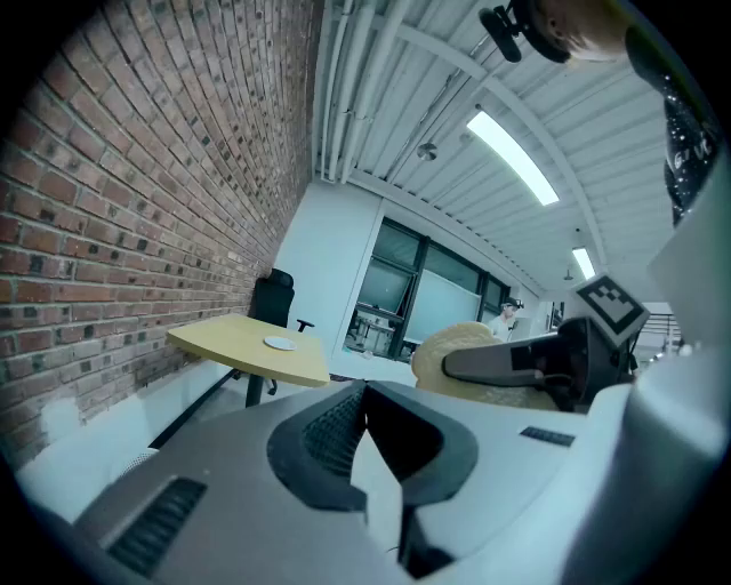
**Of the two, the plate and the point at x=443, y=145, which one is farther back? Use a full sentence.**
Out of the plate and the point at x=443, y=145, the one further from the camera is the point at x=443, y=145.

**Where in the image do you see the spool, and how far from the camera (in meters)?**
This image doesn't seem to have a spool in it.

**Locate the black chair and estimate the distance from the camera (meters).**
x=272, y=298, 1.76 meters

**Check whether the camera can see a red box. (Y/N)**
N

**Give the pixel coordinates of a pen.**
I can't see the pen here.

